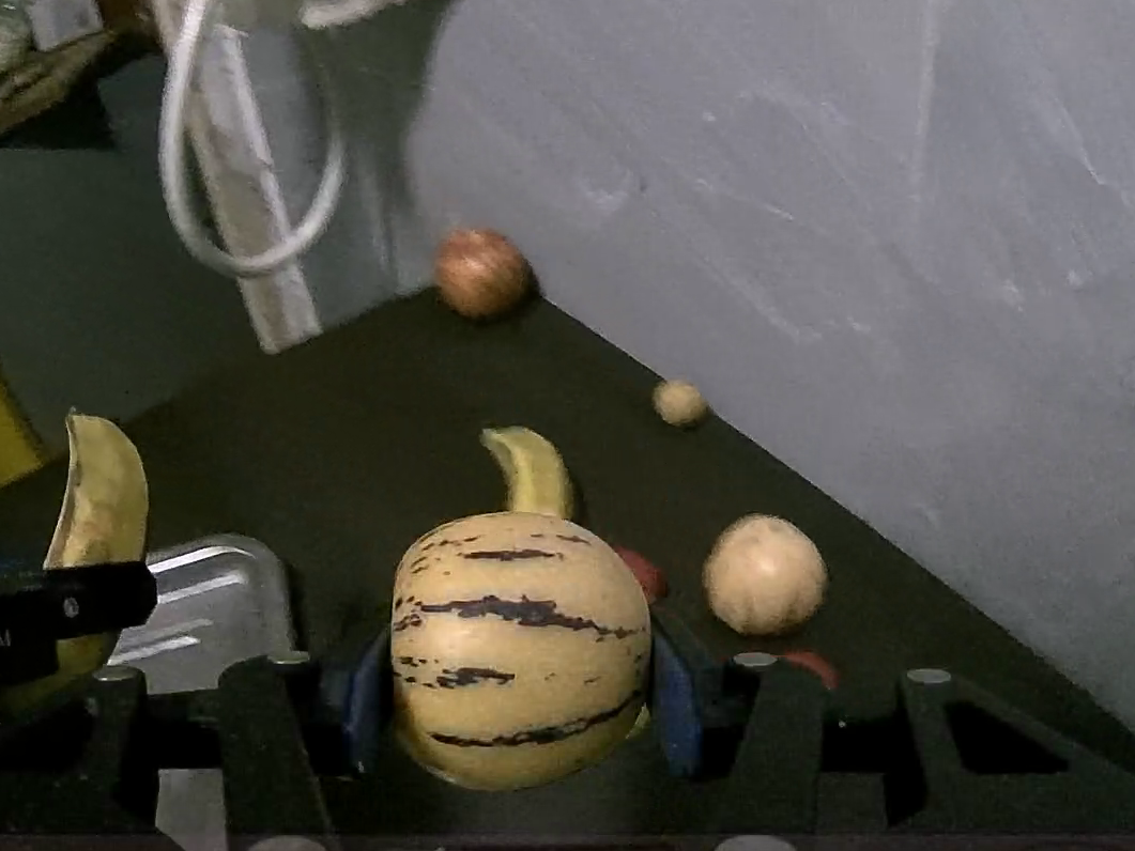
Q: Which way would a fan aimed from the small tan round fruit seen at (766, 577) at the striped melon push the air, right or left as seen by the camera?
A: Left
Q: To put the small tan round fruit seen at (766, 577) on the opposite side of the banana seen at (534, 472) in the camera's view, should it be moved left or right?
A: Left
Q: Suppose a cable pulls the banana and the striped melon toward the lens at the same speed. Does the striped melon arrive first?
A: Yes
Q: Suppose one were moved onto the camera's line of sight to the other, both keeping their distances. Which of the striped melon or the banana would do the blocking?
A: The striped melon
